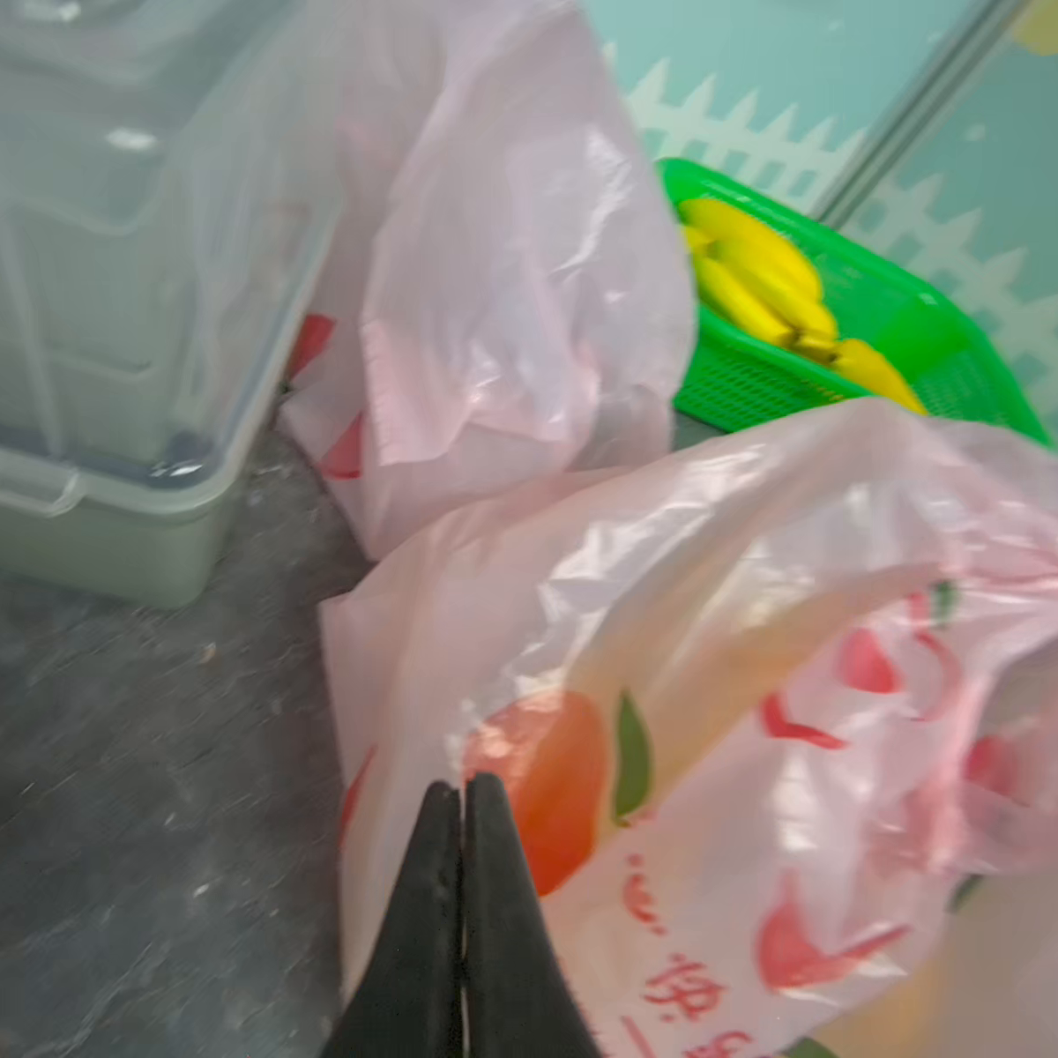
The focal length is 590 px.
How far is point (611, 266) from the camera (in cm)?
25.6
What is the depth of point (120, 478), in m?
0.18
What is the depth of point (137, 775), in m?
0.24
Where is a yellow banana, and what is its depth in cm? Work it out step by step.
Location: (709, 214)
Endpoints: (688, 201), (821, 282)
Size in pixels = sqrt((821 - 688)**2 + (282 - 201)**2) = 156 px
Physical size ~ 13.9 cm
Depth = focal length * physical size / size in pixels = 590 * 13.9 / 156 = 52.6 cm
